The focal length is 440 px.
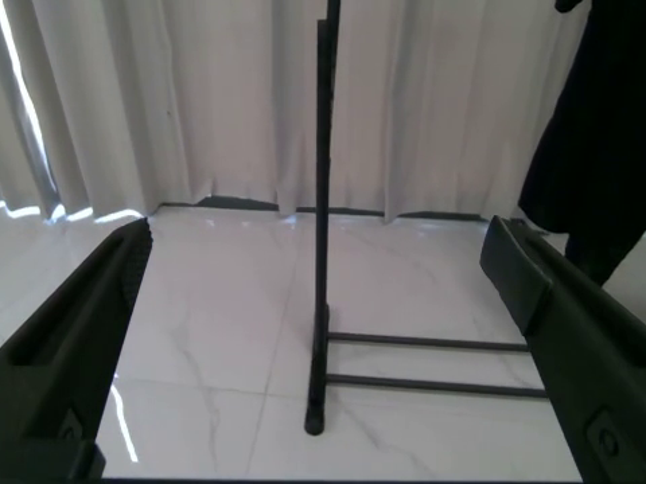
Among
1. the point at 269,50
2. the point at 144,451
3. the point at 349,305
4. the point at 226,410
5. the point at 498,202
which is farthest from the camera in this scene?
the point at 498,202

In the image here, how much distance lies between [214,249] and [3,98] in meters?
0.919

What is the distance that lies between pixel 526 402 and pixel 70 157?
166.1 cm

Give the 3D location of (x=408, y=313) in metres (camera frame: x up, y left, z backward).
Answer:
(-0.204, -0.239, -1.264)

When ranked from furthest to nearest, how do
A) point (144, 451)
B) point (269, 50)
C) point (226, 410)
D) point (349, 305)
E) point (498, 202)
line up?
point (498, 202) > point (269, 50) > point (349, 305) > point (226, 410) > point (144, 451)

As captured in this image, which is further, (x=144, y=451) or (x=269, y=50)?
(x=269, y=50)

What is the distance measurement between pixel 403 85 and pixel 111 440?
1.374m

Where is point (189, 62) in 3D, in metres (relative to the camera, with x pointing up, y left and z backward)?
(0.645, 0.479, -1.535)

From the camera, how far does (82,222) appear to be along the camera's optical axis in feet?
5.343

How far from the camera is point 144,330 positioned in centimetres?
114.1

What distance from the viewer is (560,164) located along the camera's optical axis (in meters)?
0.900

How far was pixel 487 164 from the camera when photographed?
168.6cm

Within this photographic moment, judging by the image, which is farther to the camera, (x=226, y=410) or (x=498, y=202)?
(x=498, y=202)

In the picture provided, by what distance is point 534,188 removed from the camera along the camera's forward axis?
97.7 cm

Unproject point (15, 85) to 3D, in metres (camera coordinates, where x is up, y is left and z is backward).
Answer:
(0.553, 1.080, -1.442)

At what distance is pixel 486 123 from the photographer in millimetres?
1621

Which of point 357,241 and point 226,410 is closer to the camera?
point 226,410

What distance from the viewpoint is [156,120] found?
1.630 meters

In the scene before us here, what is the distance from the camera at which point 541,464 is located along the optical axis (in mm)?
876

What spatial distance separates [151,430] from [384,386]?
1.697 feet

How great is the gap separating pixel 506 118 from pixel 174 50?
3.934 ft

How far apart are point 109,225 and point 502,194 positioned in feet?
4.834

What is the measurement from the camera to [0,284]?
1.280 m
